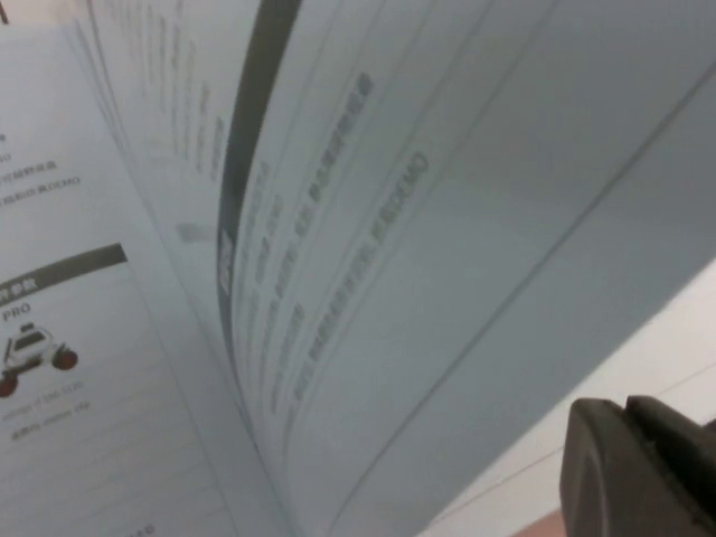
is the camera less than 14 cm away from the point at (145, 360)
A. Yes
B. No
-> B.
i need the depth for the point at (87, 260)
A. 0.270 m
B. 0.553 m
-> A.
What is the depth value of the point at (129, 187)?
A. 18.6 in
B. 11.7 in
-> B.
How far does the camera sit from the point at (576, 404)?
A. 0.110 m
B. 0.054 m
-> A.
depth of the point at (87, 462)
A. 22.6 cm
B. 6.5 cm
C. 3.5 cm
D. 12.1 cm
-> A.
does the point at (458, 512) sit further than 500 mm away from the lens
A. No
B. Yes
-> A.
